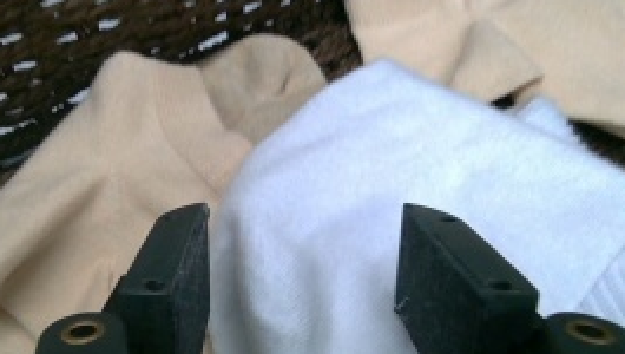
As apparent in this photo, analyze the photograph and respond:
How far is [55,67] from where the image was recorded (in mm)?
152

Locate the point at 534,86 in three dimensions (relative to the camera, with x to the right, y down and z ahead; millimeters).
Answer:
(73, -30, 183)

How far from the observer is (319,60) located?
197mm

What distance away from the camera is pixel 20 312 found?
0.116m

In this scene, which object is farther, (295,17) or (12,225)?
(295,17)

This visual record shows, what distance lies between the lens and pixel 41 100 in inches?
6.22

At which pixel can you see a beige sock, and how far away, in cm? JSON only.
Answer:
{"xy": [71, 241], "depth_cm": 12.4}

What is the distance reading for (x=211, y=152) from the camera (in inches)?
5.52

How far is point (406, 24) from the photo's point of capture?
0.204 meters

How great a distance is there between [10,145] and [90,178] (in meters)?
0.055

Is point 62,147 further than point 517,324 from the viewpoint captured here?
Yes

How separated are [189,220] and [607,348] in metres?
0.066

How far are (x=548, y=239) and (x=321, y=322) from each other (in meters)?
0.048

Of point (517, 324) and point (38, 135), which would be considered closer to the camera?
point (517, 324)

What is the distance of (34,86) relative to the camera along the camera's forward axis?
15.2 cm

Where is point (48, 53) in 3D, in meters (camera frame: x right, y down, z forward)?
(-0.079, -0.037, 0.148)

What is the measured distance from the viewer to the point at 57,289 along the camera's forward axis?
0.120 m

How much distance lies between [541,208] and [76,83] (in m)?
0.138

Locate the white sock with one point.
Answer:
[411,194]
